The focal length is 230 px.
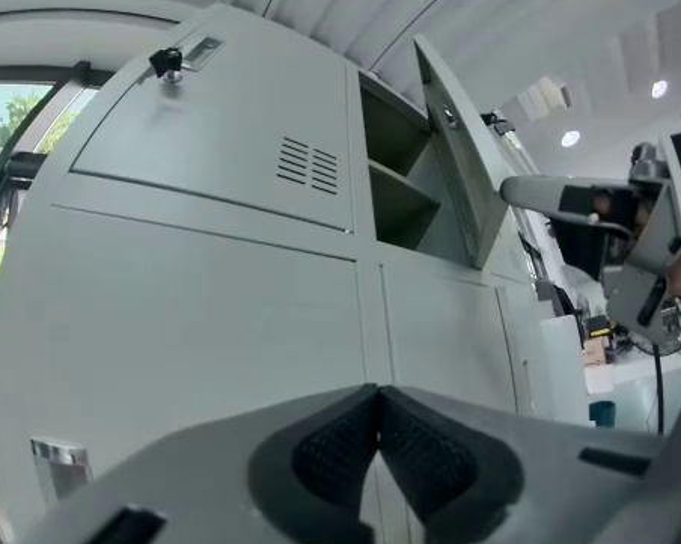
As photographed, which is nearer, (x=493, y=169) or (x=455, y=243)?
(x=493, y=169)

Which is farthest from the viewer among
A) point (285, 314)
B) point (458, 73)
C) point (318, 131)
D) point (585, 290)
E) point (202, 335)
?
point (585, 290)

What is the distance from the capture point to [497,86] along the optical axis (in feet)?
3.060

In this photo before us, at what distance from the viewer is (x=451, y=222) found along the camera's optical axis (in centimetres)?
44.8

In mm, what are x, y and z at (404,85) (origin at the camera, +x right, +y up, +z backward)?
(388, 1283, -1246)

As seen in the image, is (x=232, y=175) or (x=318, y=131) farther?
(x=318, y=131)

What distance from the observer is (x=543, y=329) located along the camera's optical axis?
49.8 centimetres

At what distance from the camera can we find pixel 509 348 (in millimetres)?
337

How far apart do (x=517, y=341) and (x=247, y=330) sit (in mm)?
479

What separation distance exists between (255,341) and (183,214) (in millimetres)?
107

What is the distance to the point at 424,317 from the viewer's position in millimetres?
246

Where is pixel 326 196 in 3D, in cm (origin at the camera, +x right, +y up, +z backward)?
(-1.6, 7.8, -23.2)

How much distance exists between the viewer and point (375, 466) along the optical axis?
15.7 centimetres

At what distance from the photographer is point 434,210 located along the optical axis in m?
0.491

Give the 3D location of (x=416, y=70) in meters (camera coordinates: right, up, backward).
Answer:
(0.441, 1.328, -1.132)

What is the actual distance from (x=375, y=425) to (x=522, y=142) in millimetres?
5820

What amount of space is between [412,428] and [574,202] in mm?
170

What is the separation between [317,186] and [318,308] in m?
0.127

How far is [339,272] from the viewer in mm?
209

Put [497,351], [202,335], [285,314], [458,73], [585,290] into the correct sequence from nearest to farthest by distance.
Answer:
1. [202,335]
2. [285,314]
3. [497,351]
4. [458,73]
5. [585,290]

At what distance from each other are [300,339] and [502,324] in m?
0.383

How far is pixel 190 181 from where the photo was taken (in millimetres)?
164
